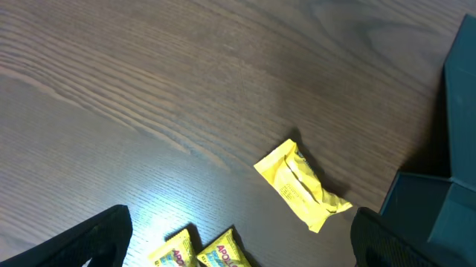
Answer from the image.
To be level with the yellow Apollo snack packet at pixel (283,167), the gripper must still advance 6.7 inches.
The lateral move that lines the hand up with the yellow Apollo snack packet at pixel (283,167) is 2.1 inches to the right.
